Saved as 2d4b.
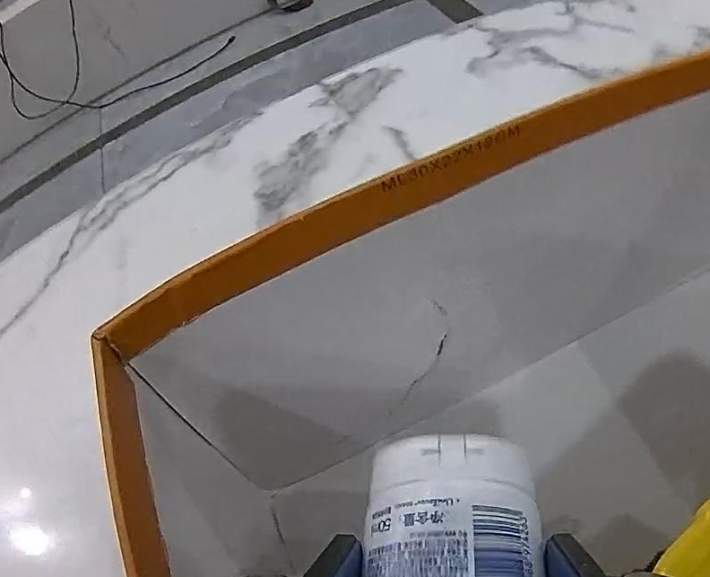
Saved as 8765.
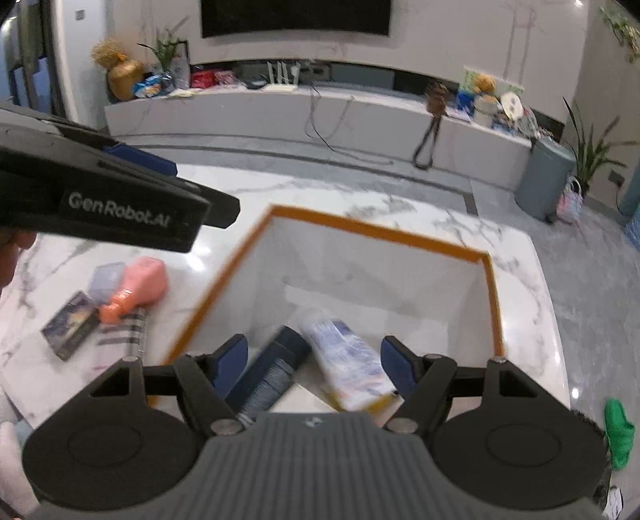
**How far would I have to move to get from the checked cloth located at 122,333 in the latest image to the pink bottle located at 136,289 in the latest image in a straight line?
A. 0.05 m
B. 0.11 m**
A

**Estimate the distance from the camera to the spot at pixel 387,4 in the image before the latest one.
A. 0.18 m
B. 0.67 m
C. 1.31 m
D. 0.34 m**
C

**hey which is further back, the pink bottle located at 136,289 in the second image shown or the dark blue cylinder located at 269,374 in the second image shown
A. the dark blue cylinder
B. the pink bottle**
B

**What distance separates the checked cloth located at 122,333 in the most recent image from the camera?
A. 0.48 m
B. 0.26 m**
B

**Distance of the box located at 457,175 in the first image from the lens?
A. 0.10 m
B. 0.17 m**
B

